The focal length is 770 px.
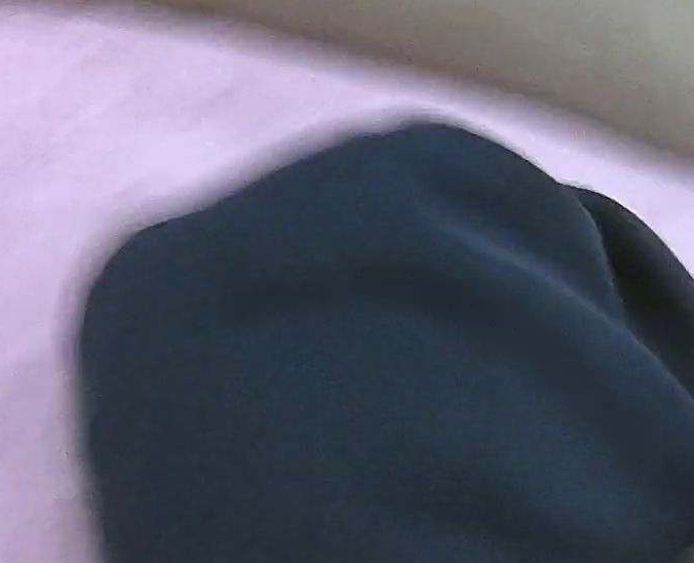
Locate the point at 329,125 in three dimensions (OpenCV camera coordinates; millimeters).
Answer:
(-12, -112, 539)

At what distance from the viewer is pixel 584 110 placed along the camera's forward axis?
28.29 inches

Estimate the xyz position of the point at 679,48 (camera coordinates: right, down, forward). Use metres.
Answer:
(0.334, -0.250, 0.707)

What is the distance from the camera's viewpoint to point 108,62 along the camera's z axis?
0.500m

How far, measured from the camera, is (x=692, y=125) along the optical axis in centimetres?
78.3

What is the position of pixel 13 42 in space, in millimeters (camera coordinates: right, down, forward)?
(-226, -175, 480)

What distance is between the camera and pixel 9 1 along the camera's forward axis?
499mm

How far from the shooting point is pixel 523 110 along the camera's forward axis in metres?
0.694

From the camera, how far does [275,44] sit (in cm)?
59.0

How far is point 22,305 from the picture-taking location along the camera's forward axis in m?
0.307

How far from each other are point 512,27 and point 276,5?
0.674 ft

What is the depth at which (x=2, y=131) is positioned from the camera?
0.398 m

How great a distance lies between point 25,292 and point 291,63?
0.353m

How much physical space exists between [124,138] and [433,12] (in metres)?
0.297

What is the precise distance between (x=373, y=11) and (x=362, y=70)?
54 millimetres

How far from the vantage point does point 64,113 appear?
431mm
